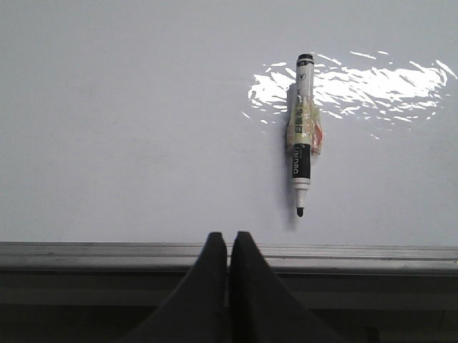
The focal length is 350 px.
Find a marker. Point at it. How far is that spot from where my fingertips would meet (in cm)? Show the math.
Where the fingertips would meet: at (228, 257), depth ≈ 11.6 cm
Marker: at (303, 123), depth ≈ 28.7 cm
Forward = object depth - fingertip depth = 28.7 - 11.6 = 17.1 cm
Right of the fingertips ≈ 6.0 cm
Down from the fingertips ≈ -6.1 cm
Straight-line distance = √(forward² + right² + down²) = √(17.1² + 6.0² + (-6.1)²) = 19.1 cm
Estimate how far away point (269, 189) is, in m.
0.30
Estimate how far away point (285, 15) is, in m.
0.35
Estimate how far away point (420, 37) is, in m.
0.34
